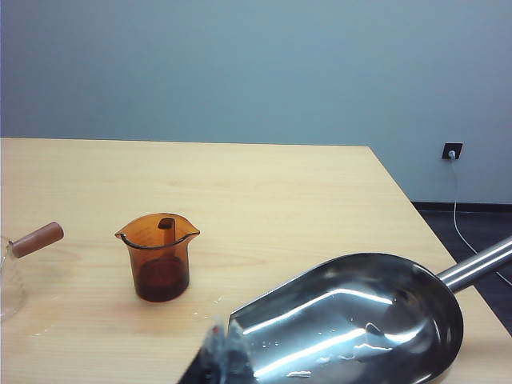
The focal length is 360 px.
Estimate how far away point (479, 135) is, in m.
1.916
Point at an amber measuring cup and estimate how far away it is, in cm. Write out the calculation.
Location: (157, 239)
Opposite edges: (150, 214), (179, 294)
Size in pixels = sqrt((179 - 150)^2 + (294 - 214)^2) = 85 px
Physical size ≈ 8.0 cm
Distance = focal length * physical size / size in pixels = 360 * 8.0 / 85 = 33.9 cm
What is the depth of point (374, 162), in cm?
65.4
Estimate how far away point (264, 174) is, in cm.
58.9
